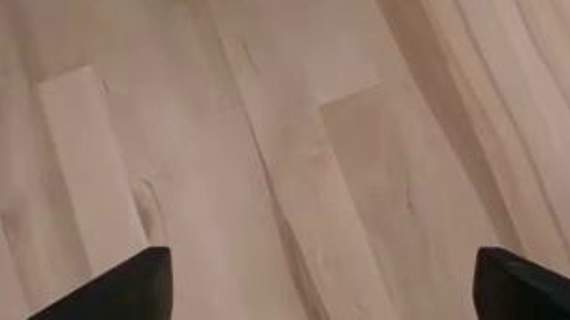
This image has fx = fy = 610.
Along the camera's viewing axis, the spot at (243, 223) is 41.0 cm out.
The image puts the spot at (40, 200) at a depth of 41.8 cm.
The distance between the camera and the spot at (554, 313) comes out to 8.2 cm.
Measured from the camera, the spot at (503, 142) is 41.2 cm away.
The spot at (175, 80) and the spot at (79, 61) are 7.1 cm apart.
